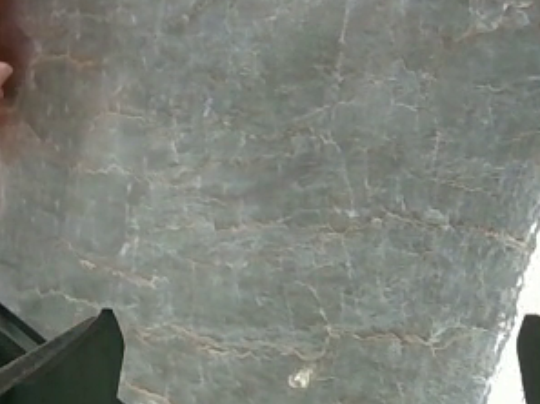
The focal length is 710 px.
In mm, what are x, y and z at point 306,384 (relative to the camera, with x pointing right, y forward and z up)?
(17, 324, -84)

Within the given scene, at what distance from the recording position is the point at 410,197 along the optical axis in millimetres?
290

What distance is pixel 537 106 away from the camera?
0.835ft

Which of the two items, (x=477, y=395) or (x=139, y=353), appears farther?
(x=139, y=353)

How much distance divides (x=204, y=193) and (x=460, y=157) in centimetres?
14.9

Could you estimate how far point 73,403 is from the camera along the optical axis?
12.5 cm

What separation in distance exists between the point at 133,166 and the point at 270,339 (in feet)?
0.462

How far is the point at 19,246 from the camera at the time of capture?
0.505 meters

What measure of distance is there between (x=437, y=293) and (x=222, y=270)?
124mm

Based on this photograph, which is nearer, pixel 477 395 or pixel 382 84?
pixel 477 395

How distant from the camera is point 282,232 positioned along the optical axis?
33.8 cm

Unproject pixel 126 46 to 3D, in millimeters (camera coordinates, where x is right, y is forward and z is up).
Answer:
(-83, 428, 91)

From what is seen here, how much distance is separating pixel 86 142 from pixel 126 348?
0.130 metres

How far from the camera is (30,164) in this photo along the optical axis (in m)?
0.498

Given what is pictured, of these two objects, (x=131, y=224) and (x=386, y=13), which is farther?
(x=131, y=224)

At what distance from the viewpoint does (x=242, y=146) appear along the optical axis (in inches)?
14.12

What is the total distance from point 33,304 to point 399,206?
296mm

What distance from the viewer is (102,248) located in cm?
43.7

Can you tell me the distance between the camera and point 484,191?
26.7 cm

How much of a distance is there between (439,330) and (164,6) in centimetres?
23.9

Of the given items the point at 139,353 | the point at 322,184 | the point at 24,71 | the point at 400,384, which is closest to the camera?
the point at 400,384

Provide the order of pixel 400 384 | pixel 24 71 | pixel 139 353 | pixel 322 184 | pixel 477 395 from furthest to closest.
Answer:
pixel 24 71
pixel 139 353
pixel 322 184
pixel 400 384
pixel 477 395

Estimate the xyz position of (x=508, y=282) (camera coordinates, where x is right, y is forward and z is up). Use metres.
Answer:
(0.089, 0.259, -0.030)
